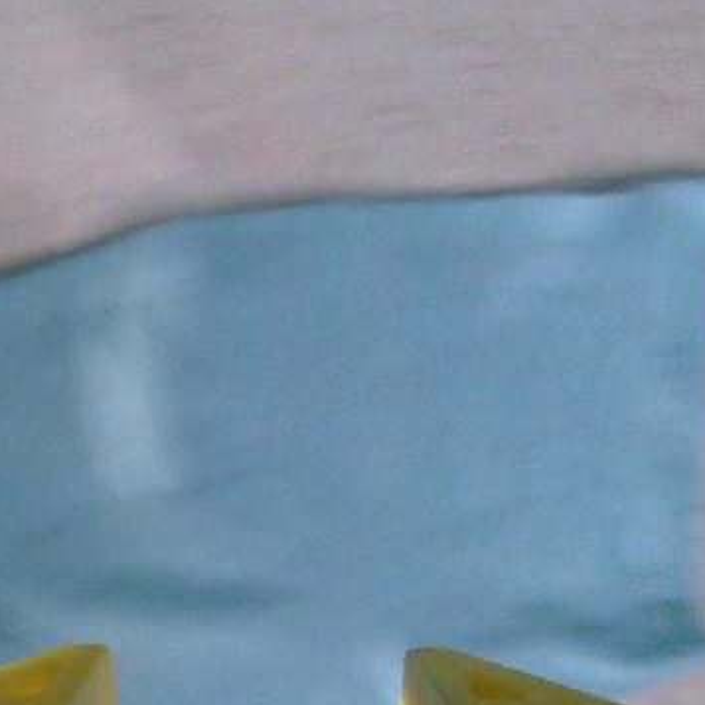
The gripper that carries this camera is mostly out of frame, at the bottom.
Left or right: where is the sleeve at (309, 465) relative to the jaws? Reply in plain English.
The side of the gripper that the sleeve at (309, 465) is on is the right.
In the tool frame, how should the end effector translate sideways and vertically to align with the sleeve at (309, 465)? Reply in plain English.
Aligning the claw with the sleeve at (309, 465) in the gripper's own frame takes 1.4 centimeters right and 4.4 centimeters down.
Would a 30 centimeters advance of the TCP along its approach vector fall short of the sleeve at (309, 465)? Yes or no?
no
